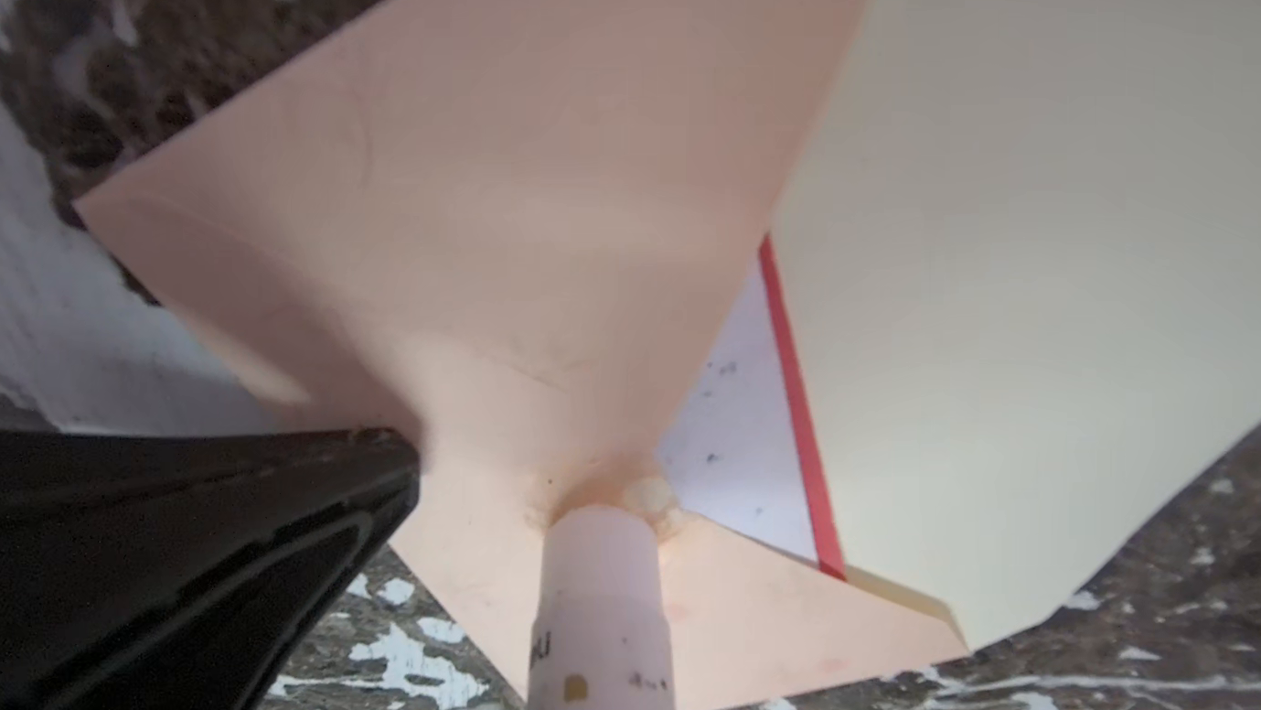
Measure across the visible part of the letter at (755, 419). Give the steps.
Actual size: about 2.6 cm
Edge pixels: (661, 441), (808, 408)
Size in pixels = sqrt((808 - 661)^2 + (441 - 408)^2) = 151 px
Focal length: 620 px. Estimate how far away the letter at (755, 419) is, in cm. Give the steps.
Depth = focal length * actual size / size in pixels = 620 * 2.6 / 151 = 10.7 cm
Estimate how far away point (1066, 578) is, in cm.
13.4
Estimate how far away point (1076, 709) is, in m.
0.169
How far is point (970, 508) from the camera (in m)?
0.121
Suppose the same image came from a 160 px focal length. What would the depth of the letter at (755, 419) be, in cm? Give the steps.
Depth = focal length * actual size / size in pixels = 160 * 2.6 / 151 = 2.8 cm
